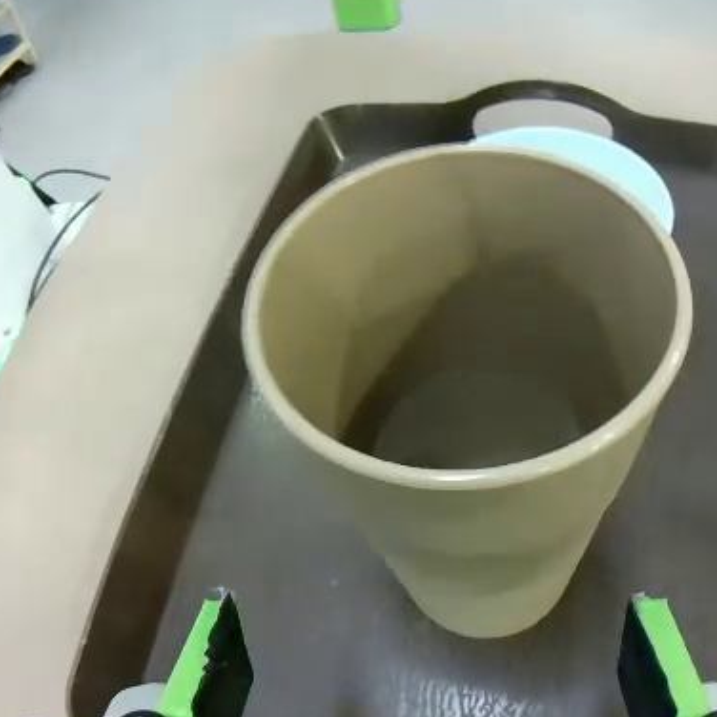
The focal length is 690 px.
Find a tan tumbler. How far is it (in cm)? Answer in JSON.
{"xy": [468, 323], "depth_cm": 20.4}
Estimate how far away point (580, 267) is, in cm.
16.7
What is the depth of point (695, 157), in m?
0.377
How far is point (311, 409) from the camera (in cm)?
15.6
